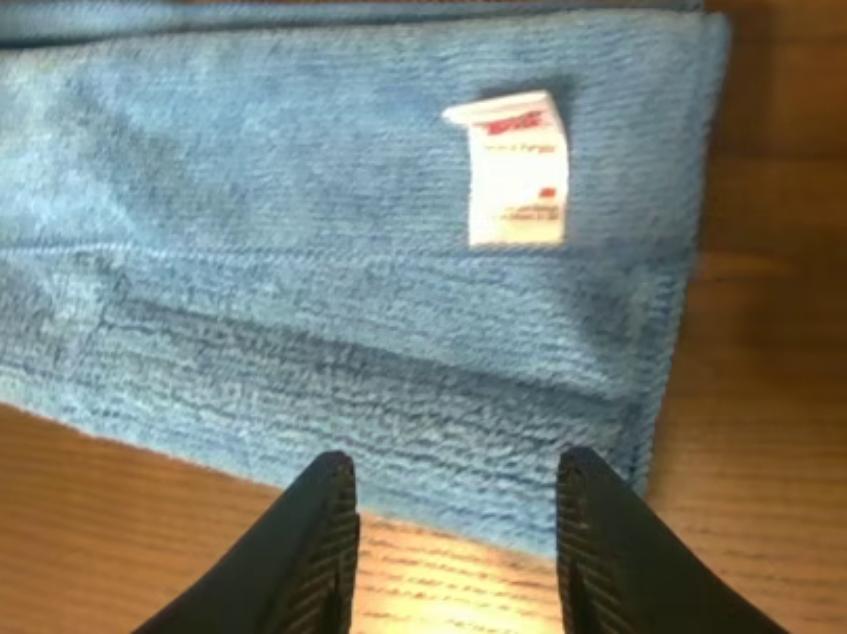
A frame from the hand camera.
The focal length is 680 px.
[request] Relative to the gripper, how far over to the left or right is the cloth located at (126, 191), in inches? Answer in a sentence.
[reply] The off-center distance of the cloth located at (126, 191) from the gripper centerline is 3.4 in to the left.
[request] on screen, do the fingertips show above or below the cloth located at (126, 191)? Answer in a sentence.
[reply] The fingertips appear below the cloth located at (126, 191) in the shot.
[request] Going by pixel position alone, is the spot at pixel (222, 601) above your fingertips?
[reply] No.
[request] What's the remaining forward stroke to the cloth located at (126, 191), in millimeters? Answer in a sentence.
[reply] Depth-wise, along the approach, the cloth located at (126, 191) lies in front of the fingers by 98 mm.
